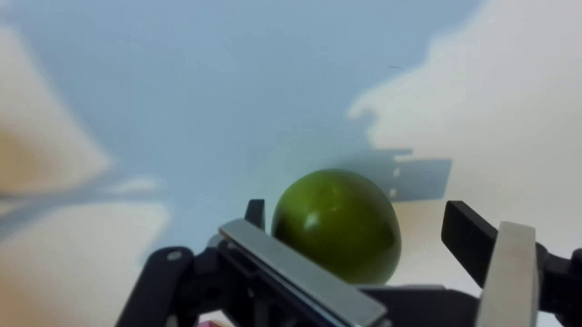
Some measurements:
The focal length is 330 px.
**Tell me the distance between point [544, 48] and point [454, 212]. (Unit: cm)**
9.9 cm.

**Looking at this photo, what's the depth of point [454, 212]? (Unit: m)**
0.152 m.

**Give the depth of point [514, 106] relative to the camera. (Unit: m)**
0.183 m.

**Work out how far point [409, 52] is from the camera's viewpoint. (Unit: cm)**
16.3 cm.

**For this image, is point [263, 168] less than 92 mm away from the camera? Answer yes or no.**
No.

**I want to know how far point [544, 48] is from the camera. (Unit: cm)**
16.9 cm.

